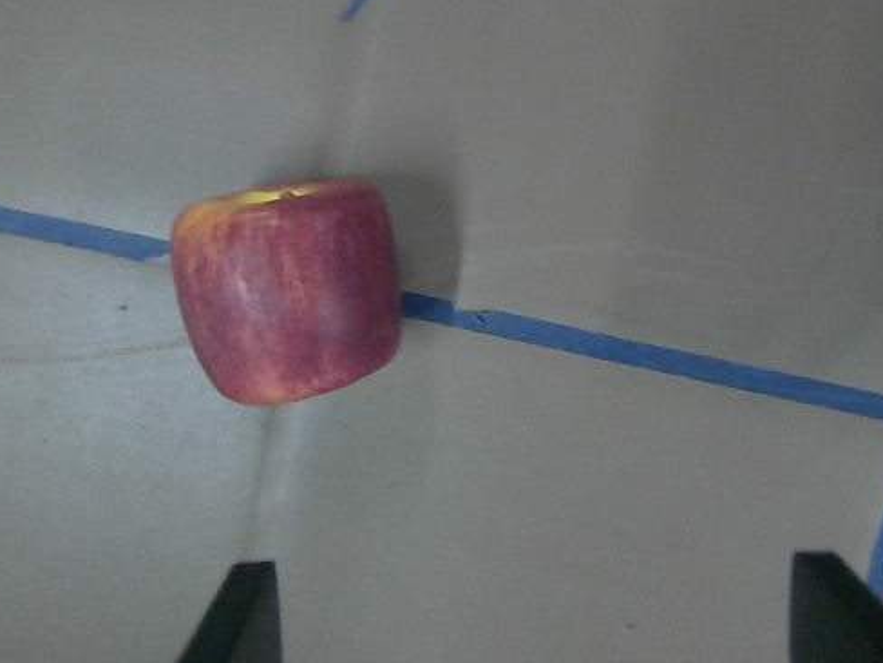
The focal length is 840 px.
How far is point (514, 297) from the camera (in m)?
0.322
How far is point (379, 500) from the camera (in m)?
0.333
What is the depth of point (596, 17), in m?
0.309
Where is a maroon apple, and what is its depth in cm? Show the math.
Pixel: (284, 270)
Opposite edges: (183, 311), (397, 274)
Apparent size = √((397 - 183)² + (311 - 274)²) = 217 px
Actual size ≈ 6.8 cm
Distance from the camera = focal length · actual size / apparent size = 840 · 6.8 / 217 = 26.3 cm
